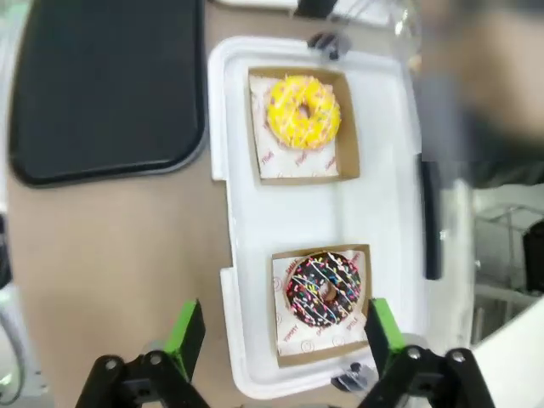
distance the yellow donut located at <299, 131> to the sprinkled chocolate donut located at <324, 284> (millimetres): 178
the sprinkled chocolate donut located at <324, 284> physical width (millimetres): 88
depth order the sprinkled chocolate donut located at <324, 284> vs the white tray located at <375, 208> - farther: white tray
